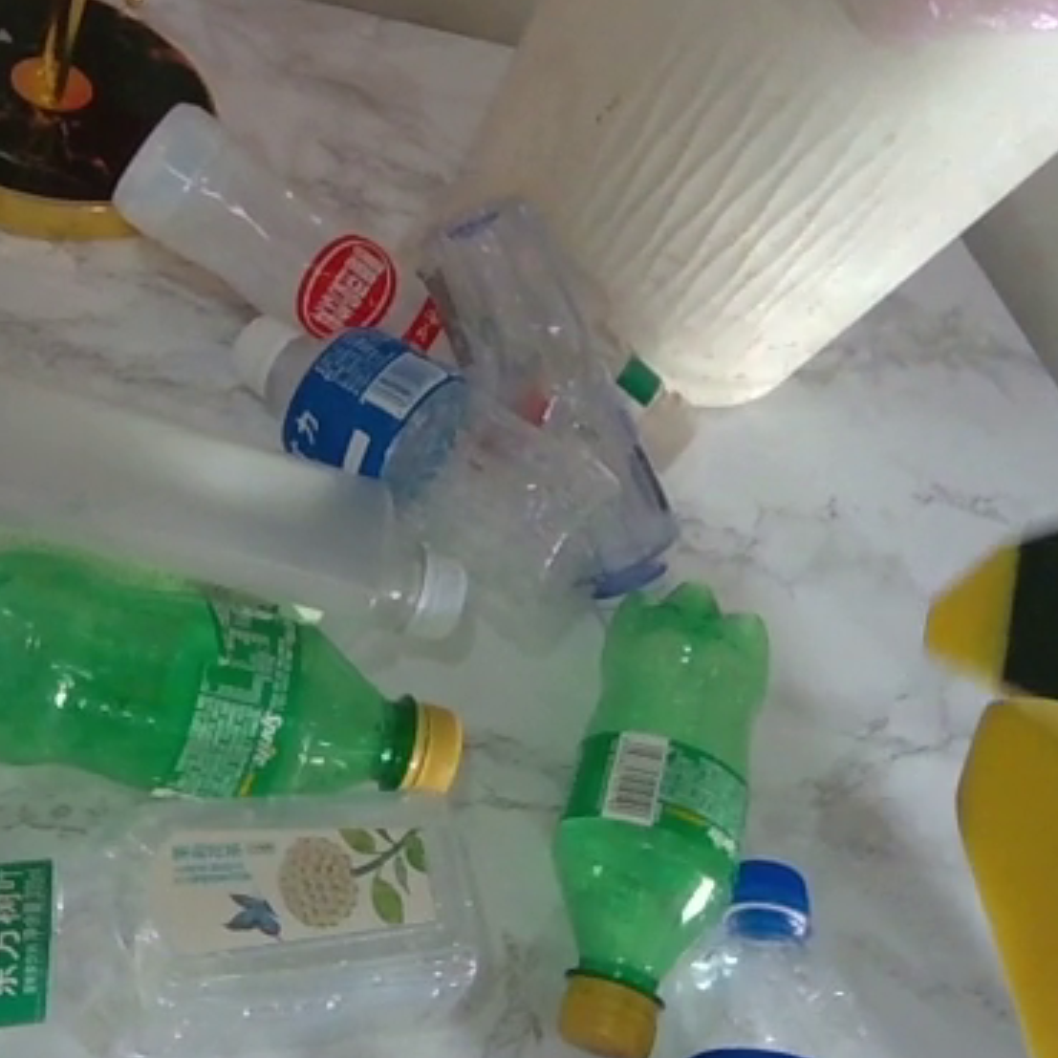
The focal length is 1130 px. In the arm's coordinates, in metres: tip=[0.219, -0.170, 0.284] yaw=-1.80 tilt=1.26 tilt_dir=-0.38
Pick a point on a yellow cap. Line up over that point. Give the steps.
Yellow cap: at (612, 1022)
Going straight down, the gripper lands: below the picture
Offset right in the picture ~ 0.172 m
Offset up in the picture ~ 0.040 m
Picture right, in the arm's axes = (cos(yaw), sin(yaw)) = (cos(-1.80), sin(-1.80)) = (-0.227, -0.974)
Picture up, in the arm's axes = (-sin(yaw), cos(yaw)) = (0.974, -0.227)
Move = offset right * picture right + offset up * picture up = 0.172 * (-0.227, -0.974) + 0.040 * (0.974, -0.227) = (0.000, -0.177) m
Target = tip + move = (0.219, -0.170) + (0.000, -0.177) = (0.219, -0.347) m
Distance to move = sqrt(0.000**2 + (-0.177)**2) = 0.177 m
Lined up before moving (within 0.02 m)? 0.177 >= 0.02, so no
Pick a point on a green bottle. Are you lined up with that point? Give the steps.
Green bottle: at (649, 830)
Going straight down, the gripper lands: below the picture
Offset right in the picture ~ 0.177 m
Offset up in the picture ~ 0.092 m
Picture right, in the arm's axes = (cos(yaw), sin(yaw)) = (cos(-1.80), sin(-1.80)) = (-0.227, -0.974)
Picture up, in the arm's axes = (-sin(yaw), cos(yaw)) = (0.974, -0.227)
Move = offset right * picture right + offset up * picture up = 0.177 * (-0.227, -0.974) + 0.092 * (0.974, -0.227) = (0.049, -0.193) m
Target = tip + move = (0.219, -0.170) + (0.049, -0.193) = (0.268, -0.363) m
Distance to move = sqrt(0.049**2 + (-0.193)**2) = 0.199 m
Lined up (within 0.02 m)? 0.199 >= 0.02, so no
